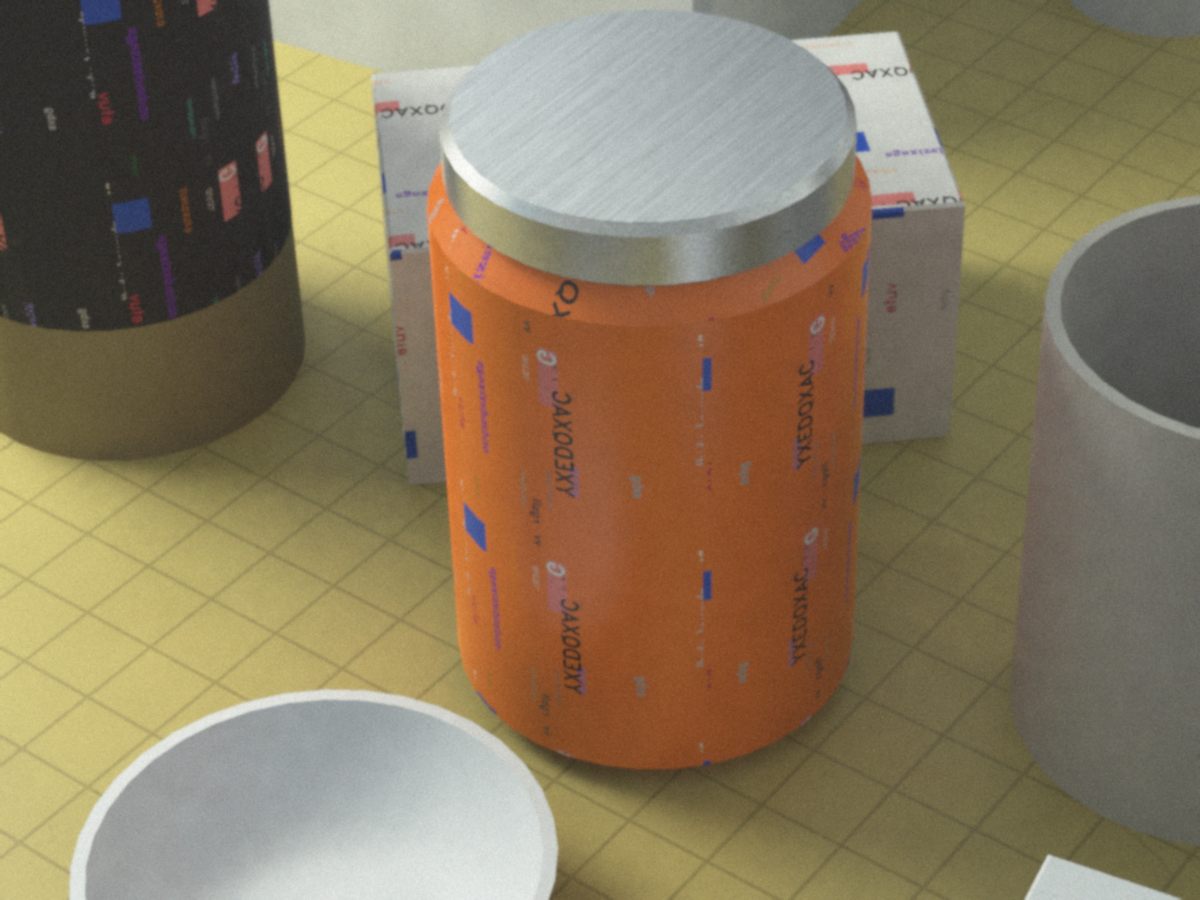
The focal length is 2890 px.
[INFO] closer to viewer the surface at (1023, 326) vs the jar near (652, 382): jar near (652, 382)
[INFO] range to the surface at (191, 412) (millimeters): 715
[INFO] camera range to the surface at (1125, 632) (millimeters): 583
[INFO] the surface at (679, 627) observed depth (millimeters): 596
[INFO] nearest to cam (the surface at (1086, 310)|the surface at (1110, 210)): surface at (1086, 310)
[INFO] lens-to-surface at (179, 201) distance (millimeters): 678
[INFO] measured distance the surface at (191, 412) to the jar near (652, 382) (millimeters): 194
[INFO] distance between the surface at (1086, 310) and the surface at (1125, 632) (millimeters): 70
